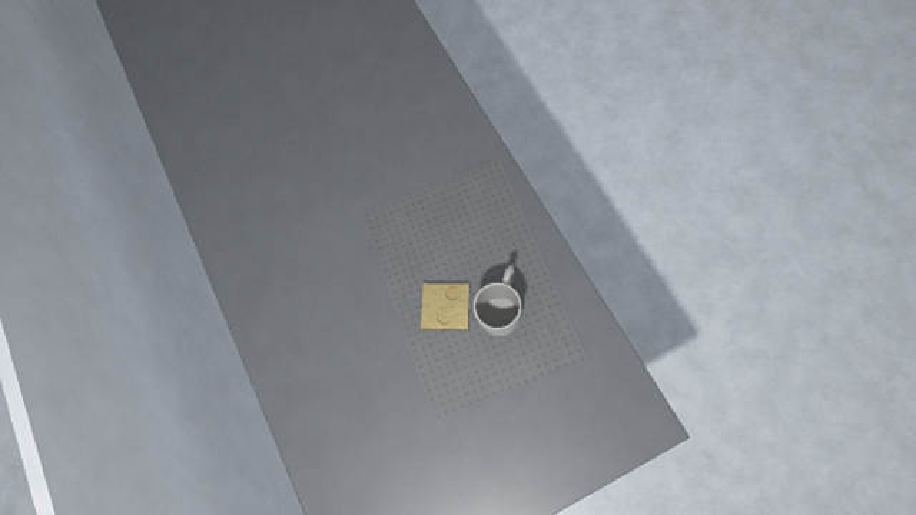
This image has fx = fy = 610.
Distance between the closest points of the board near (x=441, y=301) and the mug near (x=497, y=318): 1.7 cm
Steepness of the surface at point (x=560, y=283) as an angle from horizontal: 4°
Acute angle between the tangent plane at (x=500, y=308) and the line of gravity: 90°
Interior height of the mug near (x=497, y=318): 8.0 cm
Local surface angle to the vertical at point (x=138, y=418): 0°
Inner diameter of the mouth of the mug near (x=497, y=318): 6.7 cm
